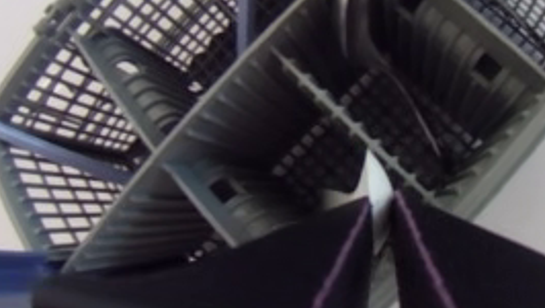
depth from camera for the spot at (404, 40)
A) 16.8 cm
B) 3.6 cm
C) 36.1 cm
D) 7.8 cm

A

I'm wondering how far the spot at (128, 196) is from the spot at (197, 124).
A) 1.6 cm
B) 0.8 cm
C) 3.2 cm
D) 6.5 cm

C

Compute the depth of the spot at (128, 196) in camera coordinates.
A) 14.2 cm
B) 24.3 cm

A

Is the separation between the spot at (345, 54) and the camera under 30 cm?
A) No
B) Yes

B

